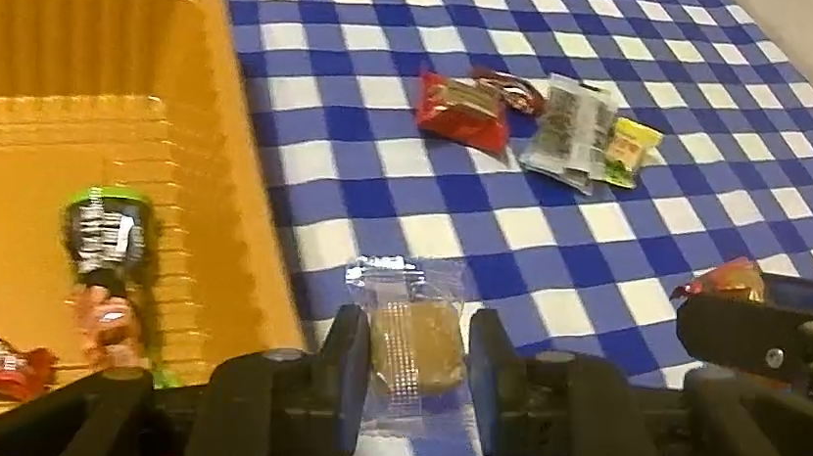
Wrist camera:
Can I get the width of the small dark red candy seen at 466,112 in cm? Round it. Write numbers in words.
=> Four centimetres.
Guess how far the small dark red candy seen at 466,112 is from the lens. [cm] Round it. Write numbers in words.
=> Forty-two centimetres.
